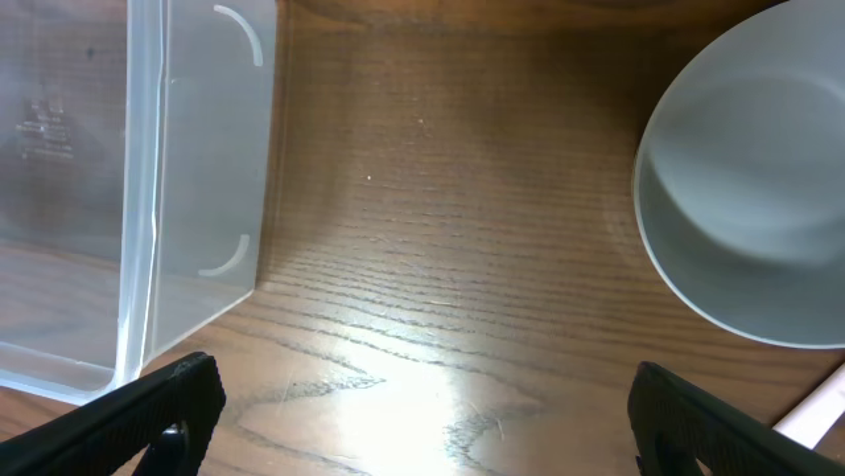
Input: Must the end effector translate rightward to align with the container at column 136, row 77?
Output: nope
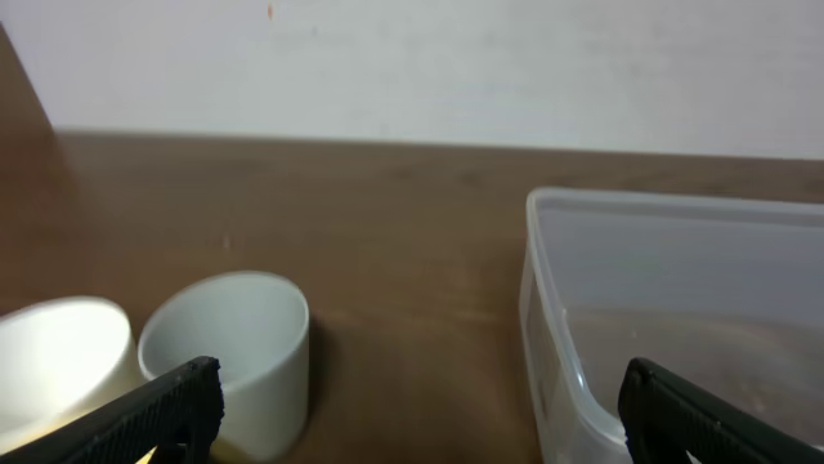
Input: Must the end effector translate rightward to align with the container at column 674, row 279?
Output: yep
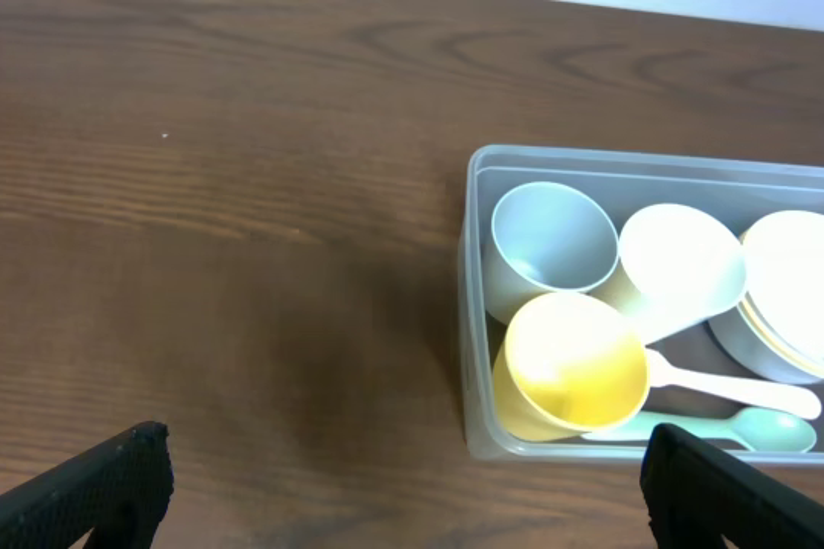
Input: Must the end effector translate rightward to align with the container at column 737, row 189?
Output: yep
